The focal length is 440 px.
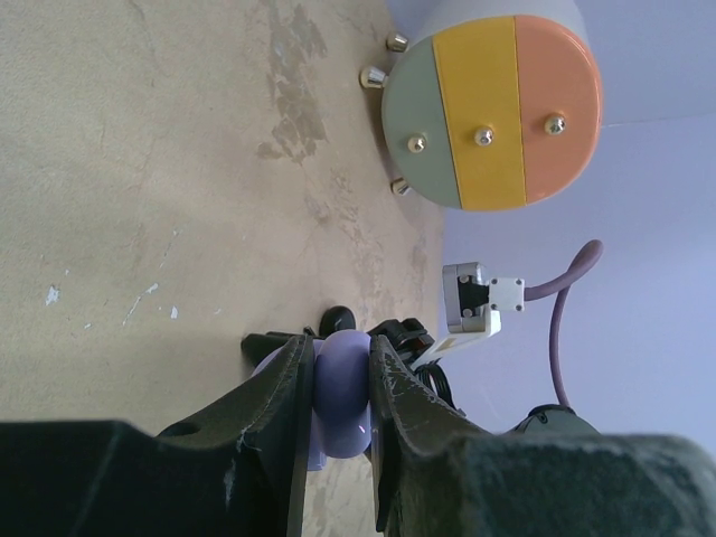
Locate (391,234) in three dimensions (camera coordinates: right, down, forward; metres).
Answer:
(0.038, -0.052, 0.600)

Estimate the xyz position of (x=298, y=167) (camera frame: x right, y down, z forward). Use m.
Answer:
(-0.058, -0.094, 0.388)

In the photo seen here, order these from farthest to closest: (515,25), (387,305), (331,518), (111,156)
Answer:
(387,305), (331,518), (515,25), (111,156)

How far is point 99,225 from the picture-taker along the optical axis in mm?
218

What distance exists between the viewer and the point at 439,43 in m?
0.440

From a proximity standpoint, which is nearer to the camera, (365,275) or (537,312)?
(365,275)

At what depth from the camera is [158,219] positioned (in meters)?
0.250

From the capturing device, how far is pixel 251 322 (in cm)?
32.8

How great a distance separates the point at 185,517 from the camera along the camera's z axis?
0.050 meters

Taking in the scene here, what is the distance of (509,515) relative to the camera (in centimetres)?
2.9

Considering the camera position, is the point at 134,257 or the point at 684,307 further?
the point at 684,307

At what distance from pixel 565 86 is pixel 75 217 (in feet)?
1.446

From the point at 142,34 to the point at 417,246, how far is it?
1.741ft

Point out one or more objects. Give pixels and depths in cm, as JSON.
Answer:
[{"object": "rounded lavender case", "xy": [341, 396], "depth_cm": 13.1}]

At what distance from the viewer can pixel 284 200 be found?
0.367 metres

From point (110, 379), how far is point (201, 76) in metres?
0.194

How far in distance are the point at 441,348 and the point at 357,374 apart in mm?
137

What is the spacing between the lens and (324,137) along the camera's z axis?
0.432 m
